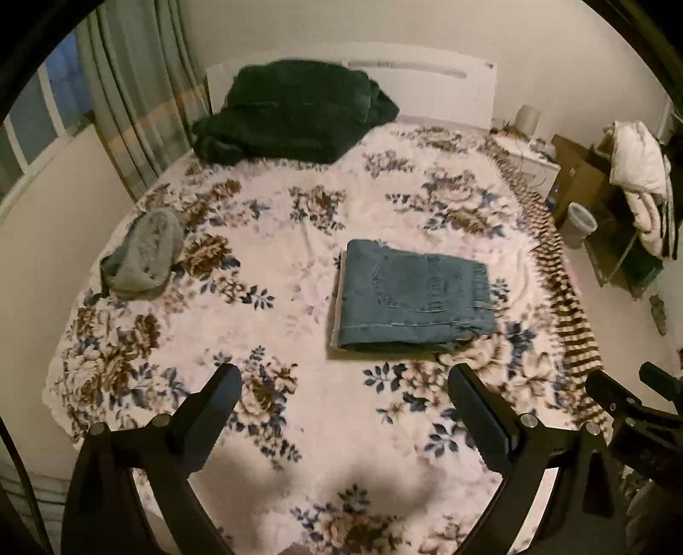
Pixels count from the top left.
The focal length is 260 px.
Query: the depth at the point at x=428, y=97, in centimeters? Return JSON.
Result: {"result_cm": 116.3}
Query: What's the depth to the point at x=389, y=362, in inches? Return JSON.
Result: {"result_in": 19.2}
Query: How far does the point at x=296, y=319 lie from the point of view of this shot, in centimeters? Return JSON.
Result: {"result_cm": 54.9}
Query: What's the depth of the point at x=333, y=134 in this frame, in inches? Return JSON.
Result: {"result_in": 36.1}
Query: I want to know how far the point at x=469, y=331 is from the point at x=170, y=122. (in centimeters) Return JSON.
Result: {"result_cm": 178.5}
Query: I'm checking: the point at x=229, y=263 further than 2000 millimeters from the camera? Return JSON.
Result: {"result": false}
